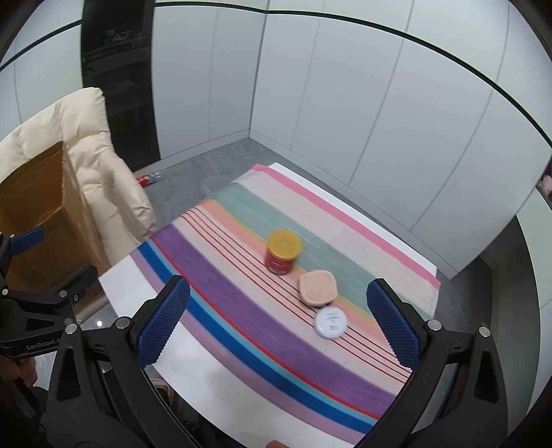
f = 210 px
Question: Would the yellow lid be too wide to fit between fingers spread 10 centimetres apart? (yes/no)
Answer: No.

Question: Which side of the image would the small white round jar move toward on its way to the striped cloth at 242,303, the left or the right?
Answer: Left.

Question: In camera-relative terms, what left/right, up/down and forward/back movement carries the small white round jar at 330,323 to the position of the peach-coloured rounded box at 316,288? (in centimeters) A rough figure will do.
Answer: Left by 2 centimetres, then up by 5 centimetres, then forward by 2 centimetres.

